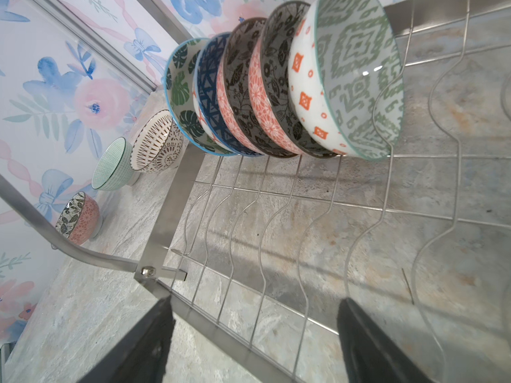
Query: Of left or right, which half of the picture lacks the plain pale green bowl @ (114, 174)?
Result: Right.
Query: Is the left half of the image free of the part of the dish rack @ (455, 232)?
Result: Yes.
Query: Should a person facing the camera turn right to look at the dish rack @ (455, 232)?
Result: No.
